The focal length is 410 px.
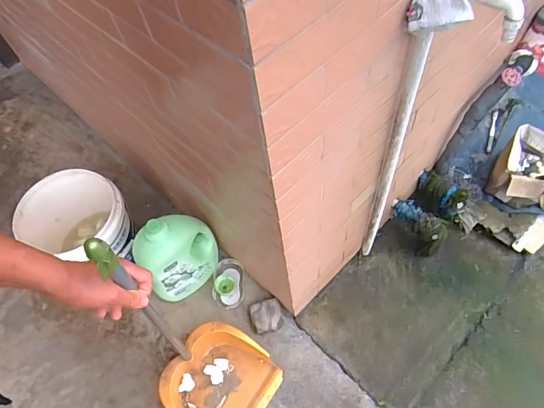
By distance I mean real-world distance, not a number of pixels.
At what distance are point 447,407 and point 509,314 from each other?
0.311 m

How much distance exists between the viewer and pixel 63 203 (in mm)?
1139

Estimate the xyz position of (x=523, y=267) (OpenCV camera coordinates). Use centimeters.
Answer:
(72.1, 18.2, 117.9)

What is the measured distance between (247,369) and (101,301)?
67.4cm

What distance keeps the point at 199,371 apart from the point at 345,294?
44.9 cm

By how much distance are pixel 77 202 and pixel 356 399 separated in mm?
905

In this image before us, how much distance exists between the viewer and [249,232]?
0.905 m

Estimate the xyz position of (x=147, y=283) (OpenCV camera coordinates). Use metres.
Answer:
(-0.169, 0.107, 0.556)

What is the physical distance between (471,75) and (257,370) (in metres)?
0.887

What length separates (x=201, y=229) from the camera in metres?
1.050

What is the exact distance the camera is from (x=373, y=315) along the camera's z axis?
1.147 metres

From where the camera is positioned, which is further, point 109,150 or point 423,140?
point 109,150

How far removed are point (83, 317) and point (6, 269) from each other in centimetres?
87.0

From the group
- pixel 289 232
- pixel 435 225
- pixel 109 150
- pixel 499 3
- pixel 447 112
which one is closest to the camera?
pixel 499 3

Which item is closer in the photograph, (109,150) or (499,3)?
(499,3)

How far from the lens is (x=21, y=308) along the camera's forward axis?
1.216 meters

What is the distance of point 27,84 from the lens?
1.642 metres

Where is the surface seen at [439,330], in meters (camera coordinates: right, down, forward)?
(0.453, 0.343, 1.118)

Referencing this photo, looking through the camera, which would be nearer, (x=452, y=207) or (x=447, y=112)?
(x=447, y=112)

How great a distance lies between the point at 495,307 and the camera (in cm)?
114.6

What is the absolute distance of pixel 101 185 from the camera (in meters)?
1.117

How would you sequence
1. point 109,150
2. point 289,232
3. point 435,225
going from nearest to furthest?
1. point 289,232
2. point 435,225
3. point 109,150

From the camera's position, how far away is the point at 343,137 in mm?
653
